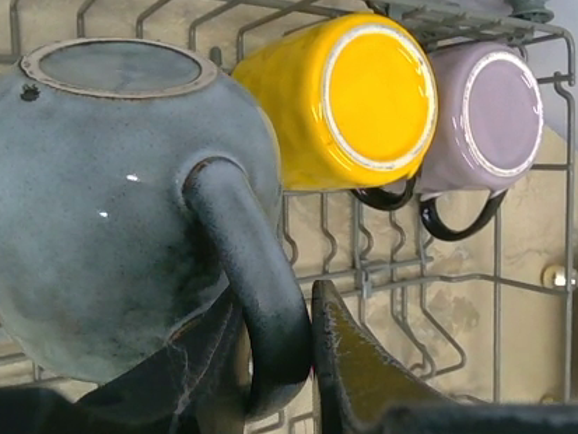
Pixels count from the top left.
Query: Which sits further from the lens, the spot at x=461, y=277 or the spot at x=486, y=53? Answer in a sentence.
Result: The spot at x=461, y=277 is the farther one.
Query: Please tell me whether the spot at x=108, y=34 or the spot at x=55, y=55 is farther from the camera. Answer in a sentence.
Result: My answer is the spot at x=108, y=34.
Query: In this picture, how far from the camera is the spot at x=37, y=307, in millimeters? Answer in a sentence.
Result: It's 137 millimetres away.
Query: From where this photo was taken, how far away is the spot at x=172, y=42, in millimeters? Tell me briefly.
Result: 297 millimetres or so.
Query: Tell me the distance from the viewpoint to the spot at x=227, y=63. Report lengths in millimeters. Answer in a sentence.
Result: I'd say 314 millimetres.
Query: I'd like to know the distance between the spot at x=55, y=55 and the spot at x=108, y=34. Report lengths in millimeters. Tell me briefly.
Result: Just about 151 millimetres.
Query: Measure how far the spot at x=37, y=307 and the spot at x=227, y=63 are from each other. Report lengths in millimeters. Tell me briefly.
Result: roughly 211 millimetres
